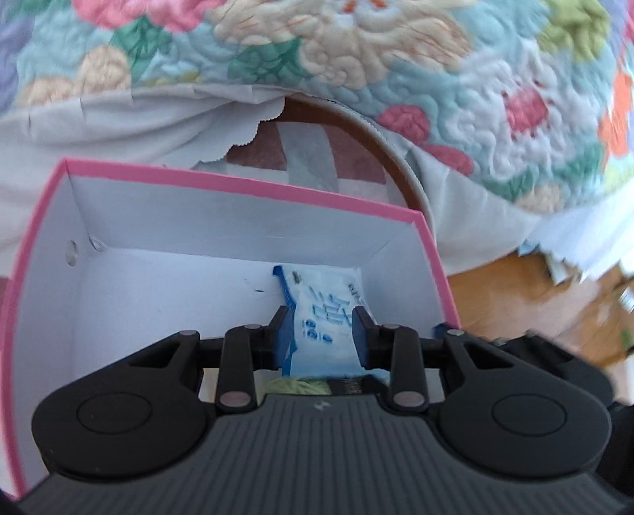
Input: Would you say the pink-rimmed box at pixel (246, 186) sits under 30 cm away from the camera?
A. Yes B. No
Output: A. Yes
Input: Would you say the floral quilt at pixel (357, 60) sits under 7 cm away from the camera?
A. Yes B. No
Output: B. No
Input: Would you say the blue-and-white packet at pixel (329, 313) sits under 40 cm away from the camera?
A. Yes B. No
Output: A. Yes
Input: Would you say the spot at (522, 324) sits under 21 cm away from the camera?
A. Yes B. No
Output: B. No
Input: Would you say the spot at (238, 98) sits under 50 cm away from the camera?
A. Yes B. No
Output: A. Yes
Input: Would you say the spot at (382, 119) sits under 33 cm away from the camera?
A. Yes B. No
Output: A. Yes
